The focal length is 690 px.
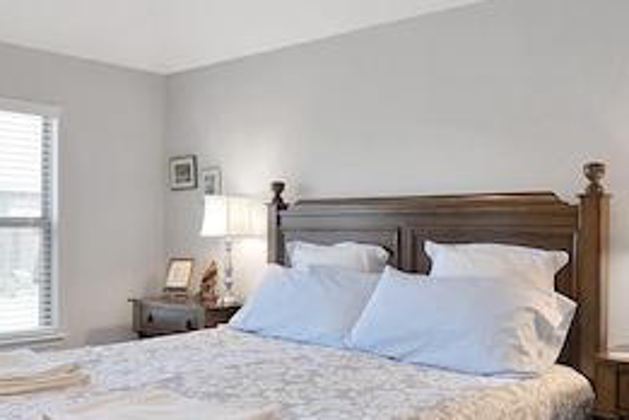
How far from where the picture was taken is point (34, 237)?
4.72 m

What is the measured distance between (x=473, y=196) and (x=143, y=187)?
9.00ft

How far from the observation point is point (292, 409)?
218cm

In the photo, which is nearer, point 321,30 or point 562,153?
point 562,153

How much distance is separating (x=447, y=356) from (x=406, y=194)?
1.28 m

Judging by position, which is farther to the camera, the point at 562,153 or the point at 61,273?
the point at 61,273

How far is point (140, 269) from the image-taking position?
5228 mm

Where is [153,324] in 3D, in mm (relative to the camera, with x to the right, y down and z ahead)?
(-1083, 778, 4678)

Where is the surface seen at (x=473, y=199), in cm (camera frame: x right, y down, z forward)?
(80, -5, 342)

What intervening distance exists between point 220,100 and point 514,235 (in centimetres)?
247

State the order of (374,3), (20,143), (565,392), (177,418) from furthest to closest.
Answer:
(20,143) > (374,3) > (565,392) > (177,418)

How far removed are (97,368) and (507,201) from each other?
1995 millimetres

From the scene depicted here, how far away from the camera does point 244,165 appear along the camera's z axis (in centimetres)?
477

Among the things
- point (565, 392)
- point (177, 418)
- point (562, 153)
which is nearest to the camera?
point (177, 418)

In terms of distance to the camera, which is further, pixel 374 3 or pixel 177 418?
pixel 374 3

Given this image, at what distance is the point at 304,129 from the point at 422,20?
1039mm

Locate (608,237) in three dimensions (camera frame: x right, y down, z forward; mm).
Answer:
(1348, 130, 3101)

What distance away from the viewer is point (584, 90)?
3197 mm

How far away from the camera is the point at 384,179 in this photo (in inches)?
156

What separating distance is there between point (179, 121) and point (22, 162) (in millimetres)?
1150

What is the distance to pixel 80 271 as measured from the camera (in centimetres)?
486

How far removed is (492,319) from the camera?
275cm

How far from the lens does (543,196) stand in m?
3.20
